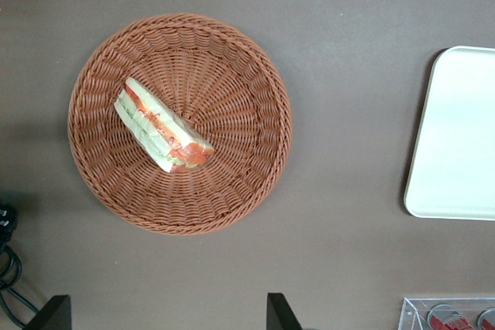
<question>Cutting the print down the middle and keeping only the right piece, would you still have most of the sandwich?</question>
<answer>no</answer>
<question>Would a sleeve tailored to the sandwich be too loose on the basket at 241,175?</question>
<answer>no</answer>
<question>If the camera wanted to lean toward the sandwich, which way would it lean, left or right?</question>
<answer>left</answer>
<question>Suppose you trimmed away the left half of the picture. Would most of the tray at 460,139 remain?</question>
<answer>yes</answer>
